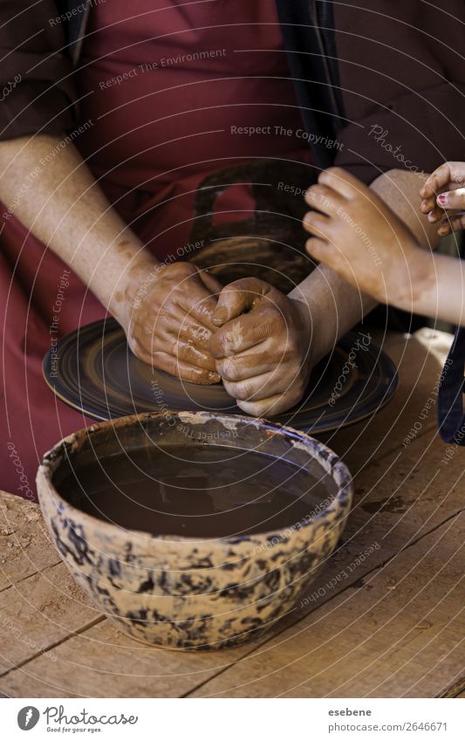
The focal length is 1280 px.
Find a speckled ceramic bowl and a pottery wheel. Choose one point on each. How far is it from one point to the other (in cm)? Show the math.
Speckled ceramic bowl: pixel (191, 566), depth ≈ 91.1 cm
Pottery wheel: pixel (151, 389), depth ≈ 122.9 cm
Offset in the image plane ≈ 13.1 cm
Depth offset = 122.9 - 91.1 = 31.8 cm
Distance = √(offset in the image plane² + depth offset²) = √(13.1² + 31.8²) = 34.4 cm
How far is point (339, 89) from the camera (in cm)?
146.6
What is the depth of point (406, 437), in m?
1.299
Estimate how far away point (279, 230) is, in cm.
148.7
